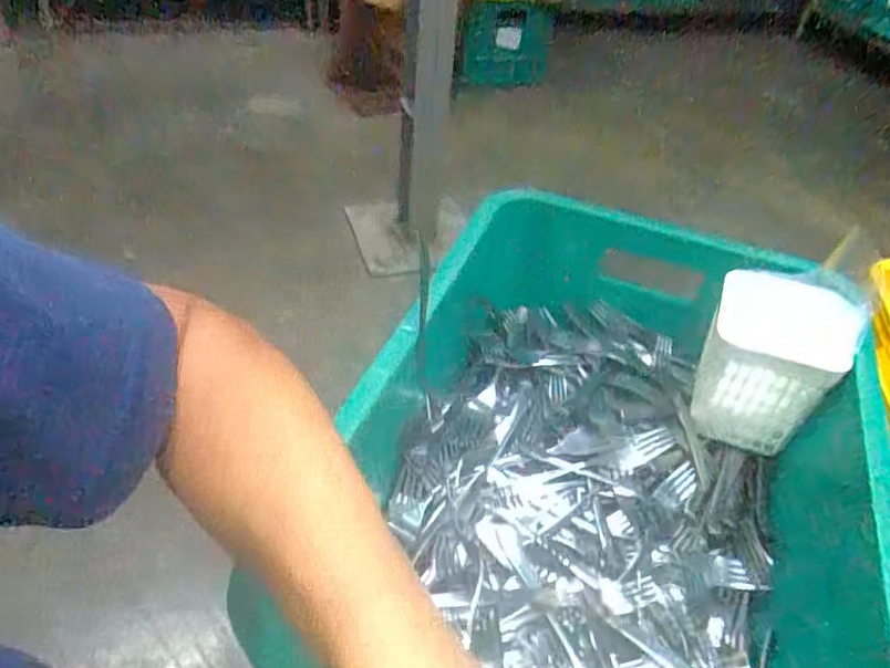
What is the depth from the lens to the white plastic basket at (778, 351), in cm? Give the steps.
Edges: (798, 275), (742, 449)
Actual size parallel to the image plane ~ 17.0 cm
Size in the image = sqrt((798 - 742)**2 + (449 - 275)**2) = 183 px
Focal length ~ 650 px
Depth = focal length * actual size / size in the image = 650 * 17.0 / 183 = 60.4 cm
